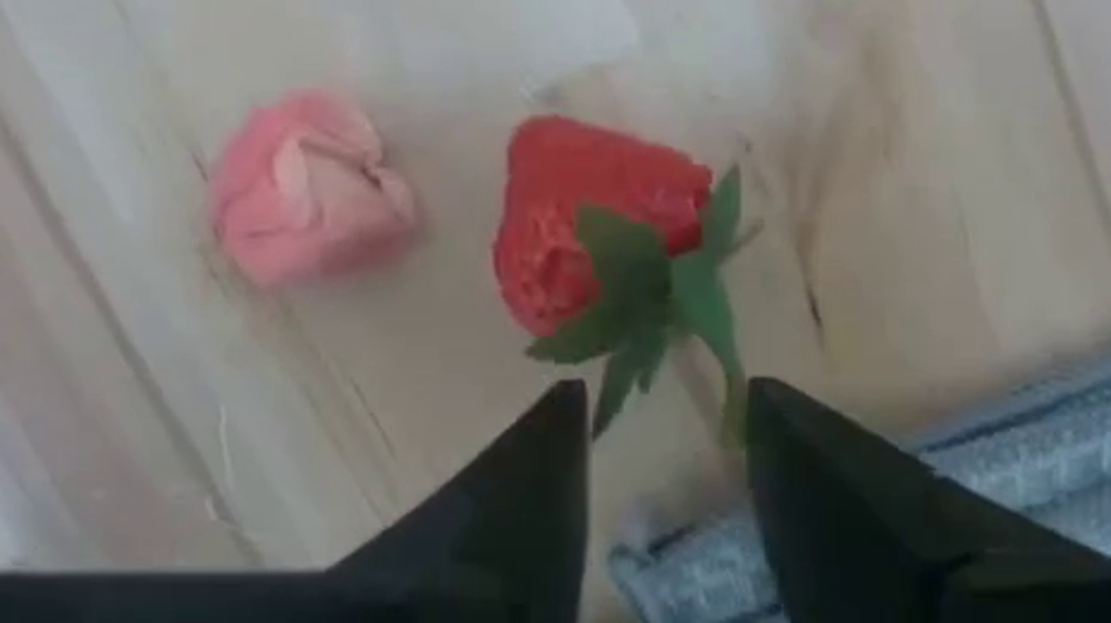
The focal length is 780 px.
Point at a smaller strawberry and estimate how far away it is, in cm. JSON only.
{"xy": [617, 235], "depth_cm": 10.3}
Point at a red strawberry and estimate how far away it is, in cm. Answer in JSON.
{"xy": [579, 163], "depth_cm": 10.4}
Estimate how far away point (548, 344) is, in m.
0.109
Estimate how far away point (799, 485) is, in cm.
8.3
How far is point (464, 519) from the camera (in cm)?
6.6
